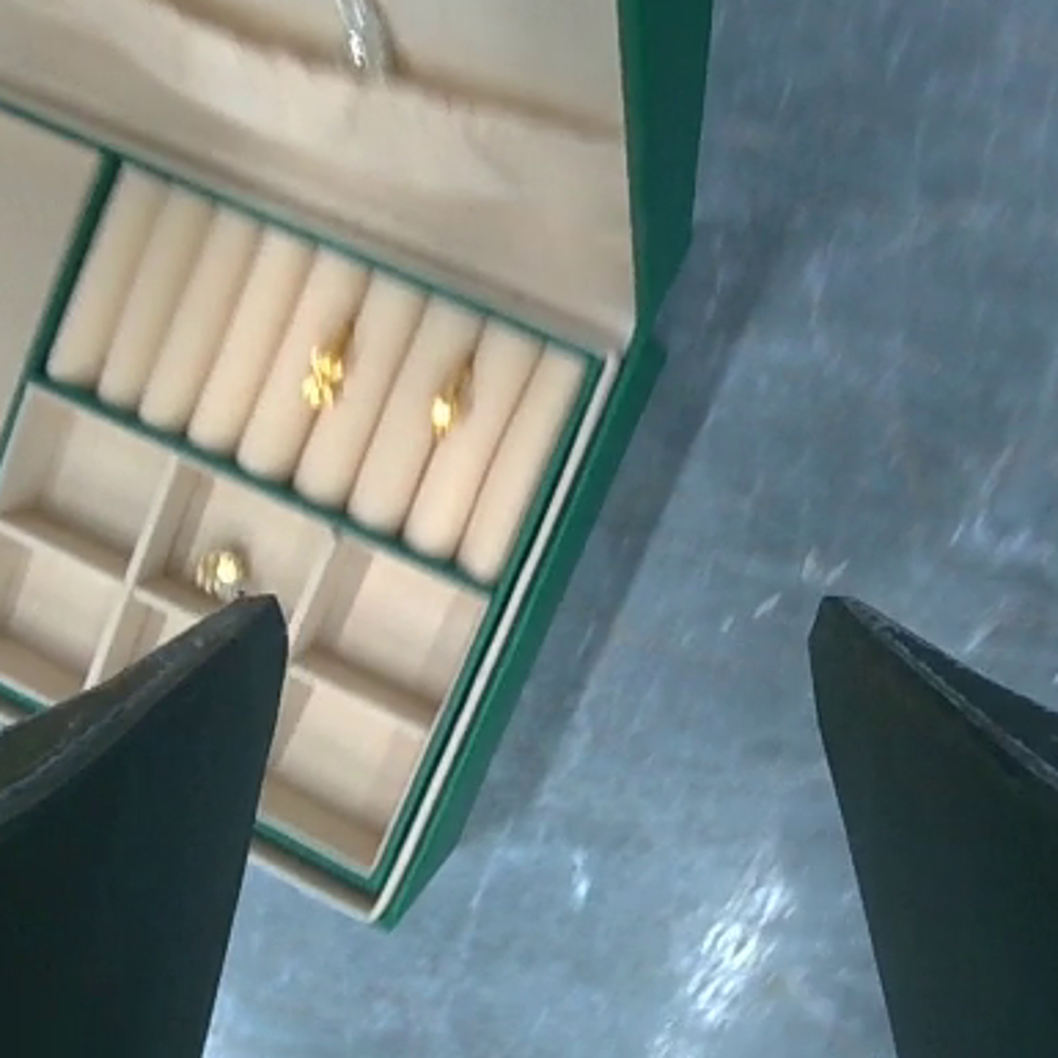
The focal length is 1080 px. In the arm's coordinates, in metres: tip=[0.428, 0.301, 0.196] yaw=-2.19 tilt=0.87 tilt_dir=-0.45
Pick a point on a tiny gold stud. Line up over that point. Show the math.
Tiny gold stud: at (218, 564)
Spot straight below the gripper: (665, 536)
Error right in the image ≈ -0.121 m
Error up in the image ≈ -0.006 m
Image right, in the arm's axes = (cos(yaw), sin(yaw)) = (cos(-2.19), sin(-2.19)) = (-0.580, -0.814)
Image up, in the arm's axes = (-sin(yaw), cos(yaw)) = (0.814, -0.580)
Move = error right × image right + error up × image up = -0.121 × (-0.580, -0.814) + (-0.006) × (0.814, -0.580) = (0.065, 0.102) m
Goal = tip + move = (0.428, 0.301) + (0.065, 0.102) = (0.493, 0.403) m
Length of the move = √(0.065² + 0.102²) = 0.121 m
Lined up already (within 0.02 m)? 0.121 ≥ 0.02, so no
